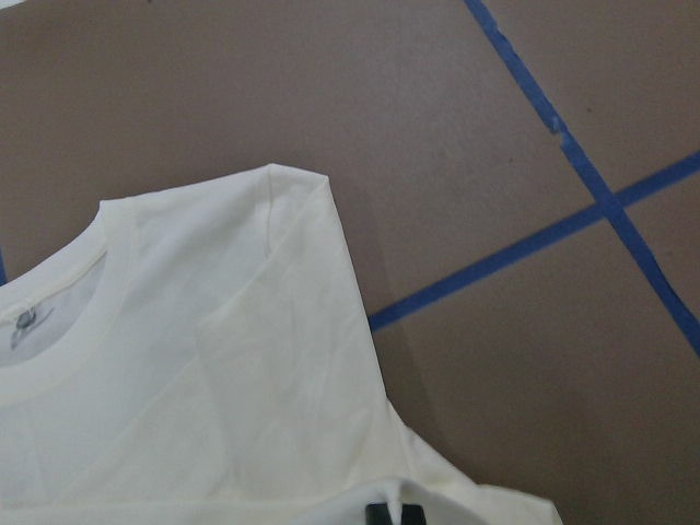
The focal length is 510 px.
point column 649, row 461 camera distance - 25.4 centimetres
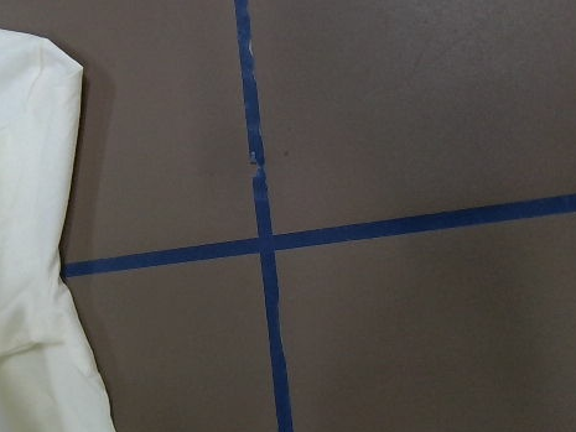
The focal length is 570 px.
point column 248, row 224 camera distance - 37.9 centimetres
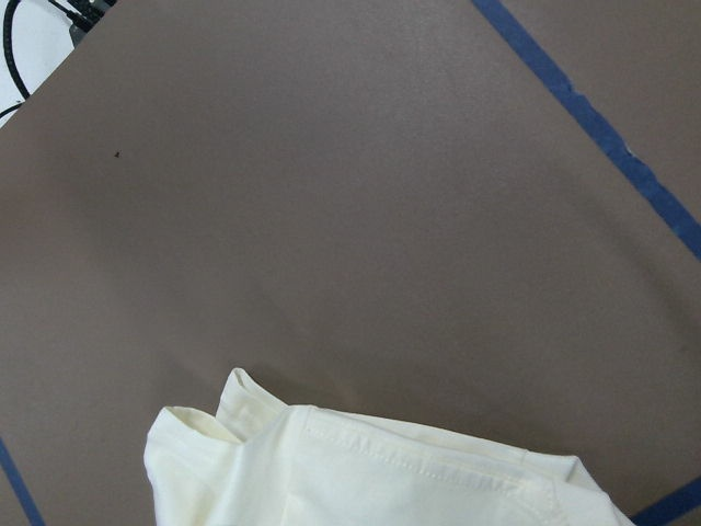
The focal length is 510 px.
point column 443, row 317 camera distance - 25.5 centimetres
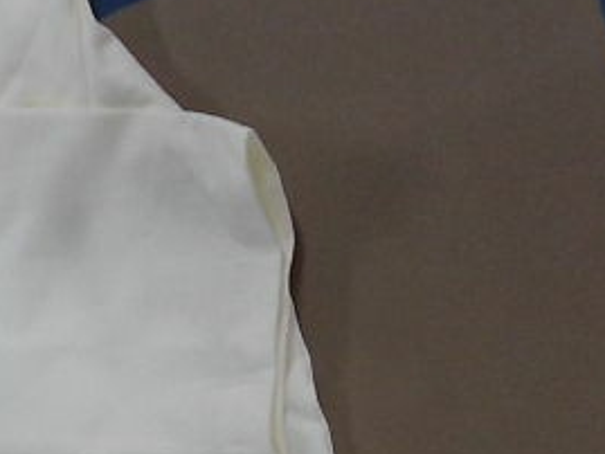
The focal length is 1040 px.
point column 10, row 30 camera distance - 35.2 centimetres
